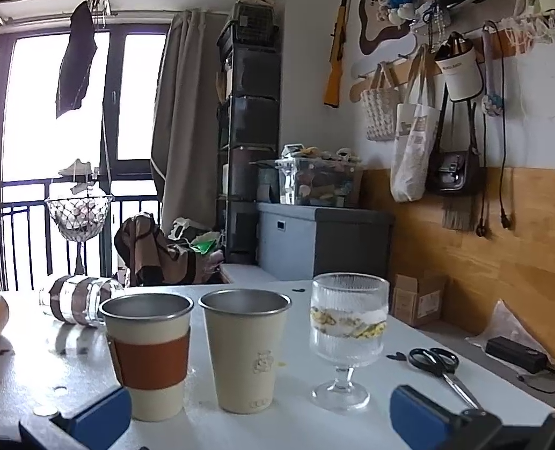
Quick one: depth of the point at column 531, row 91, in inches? approximately 38.7 inches
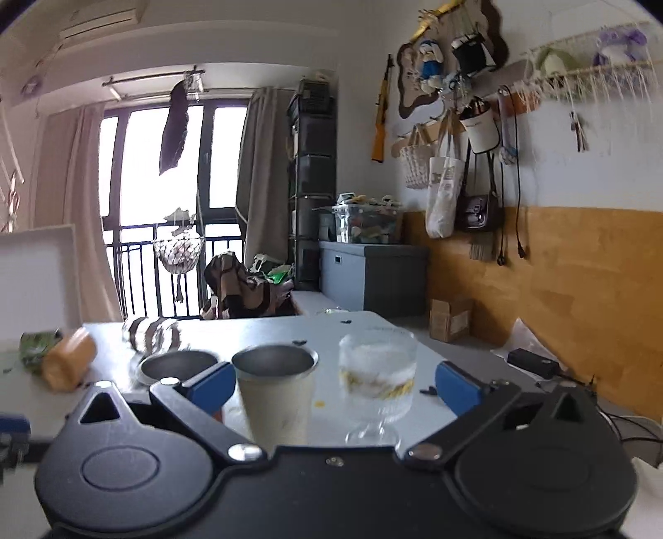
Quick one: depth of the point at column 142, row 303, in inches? approximately 96.9 inches
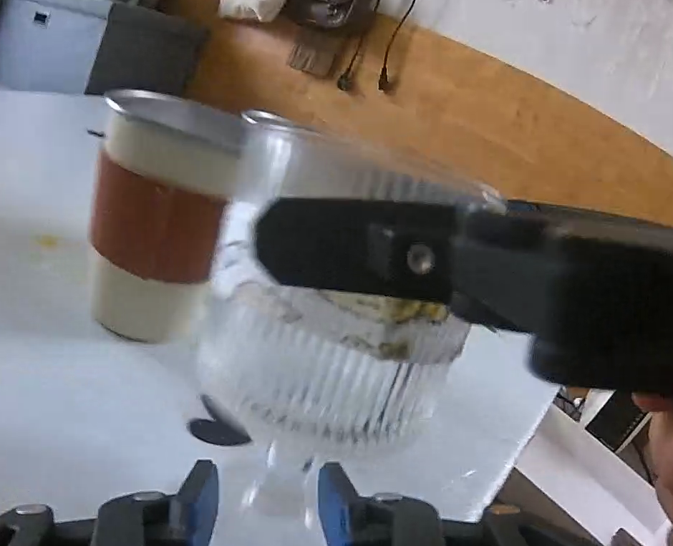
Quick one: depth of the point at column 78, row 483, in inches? approximately 6.1 inches
